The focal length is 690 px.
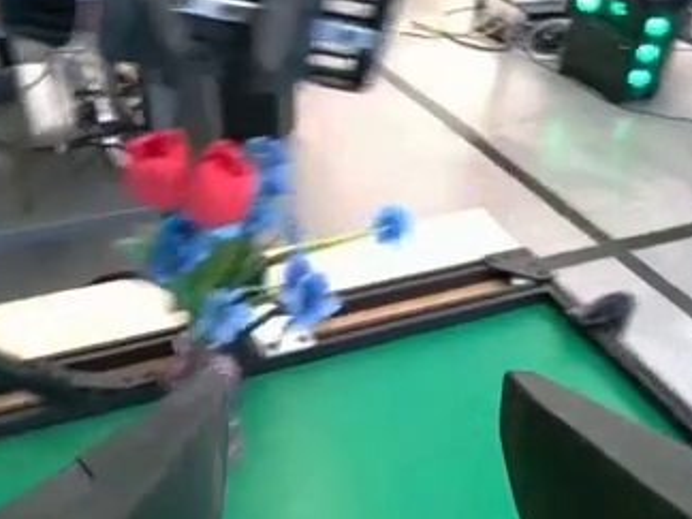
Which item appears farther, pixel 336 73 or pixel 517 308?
pixel 517 308

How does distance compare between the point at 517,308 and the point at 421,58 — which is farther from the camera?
the point at 421,58

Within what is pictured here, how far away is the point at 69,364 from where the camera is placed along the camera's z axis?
63.1cm

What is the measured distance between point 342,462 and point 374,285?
0.241 meters

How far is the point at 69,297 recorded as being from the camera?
2.380ft

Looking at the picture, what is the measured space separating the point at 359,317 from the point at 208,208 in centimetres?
44.7

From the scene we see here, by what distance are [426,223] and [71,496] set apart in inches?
33.56

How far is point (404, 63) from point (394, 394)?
11.150 feet

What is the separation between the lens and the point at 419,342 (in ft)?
2.374

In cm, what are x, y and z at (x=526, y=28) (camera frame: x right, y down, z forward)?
(102.1, -131.5, 409.4)

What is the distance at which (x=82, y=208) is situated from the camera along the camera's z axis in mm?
2010

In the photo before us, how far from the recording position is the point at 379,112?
10.847 ft

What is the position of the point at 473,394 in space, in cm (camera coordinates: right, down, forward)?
(12.1, 13.0, 67.0)

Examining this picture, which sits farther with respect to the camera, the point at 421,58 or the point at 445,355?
the point at 421,58

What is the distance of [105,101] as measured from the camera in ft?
8.256

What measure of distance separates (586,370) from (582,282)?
65.64 inches

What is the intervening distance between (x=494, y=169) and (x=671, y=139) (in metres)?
0.904

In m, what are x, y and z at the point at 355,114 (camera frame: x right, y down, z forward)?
(0.037, -0.674, 3.271)

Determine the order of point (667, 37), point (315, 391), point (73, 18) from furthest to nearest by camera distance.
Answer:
point (667, 37), point (315, 391), point (73, 18)

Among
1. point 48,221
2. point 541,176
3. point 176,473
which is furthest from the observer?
point 541,176

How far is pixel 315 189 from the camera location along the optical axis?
2.712 metres

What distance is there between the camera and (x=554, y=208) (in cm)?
267.6

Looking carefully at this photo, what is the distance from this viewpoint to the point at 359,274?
799 mm
